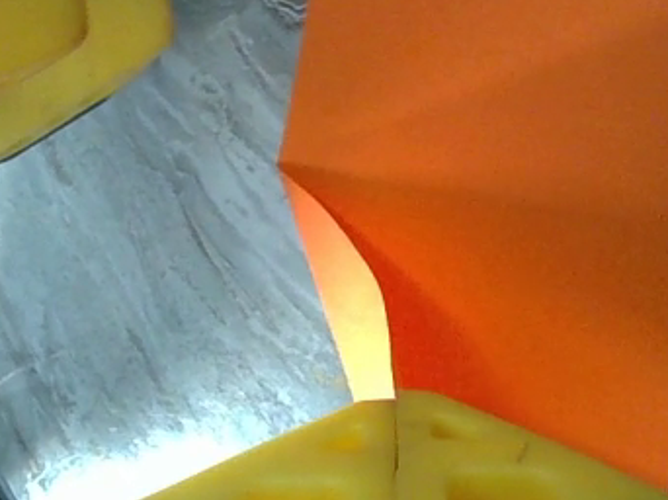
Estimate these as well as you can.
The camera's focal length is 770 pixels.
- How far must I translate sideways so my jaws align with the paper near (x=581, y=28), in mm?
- Right: 31 mm.
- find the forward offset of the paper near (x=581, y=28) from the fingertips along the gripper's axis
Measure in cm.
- 5.3 cm.
